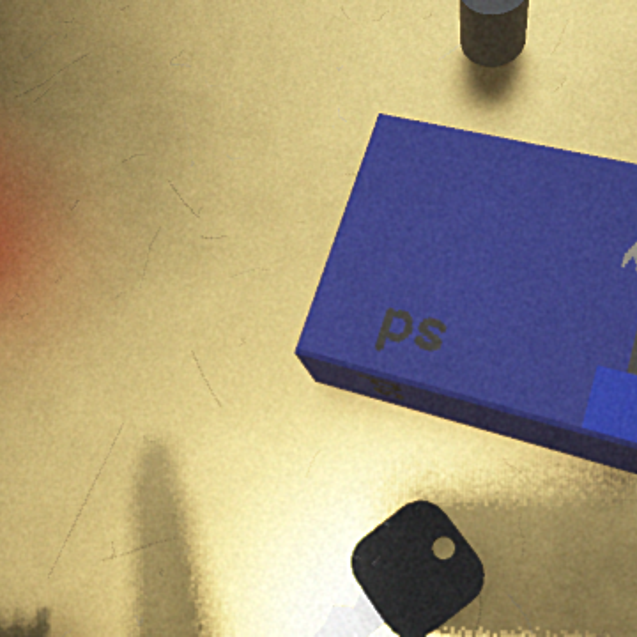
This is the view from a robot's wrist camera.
point (498, 618) left-right relation to gripper = right
point (498, 618) distance along gripper axis (mm) = 19
closer to gripper tips (the box at (517, 291), the cap at (492, 30)) = box
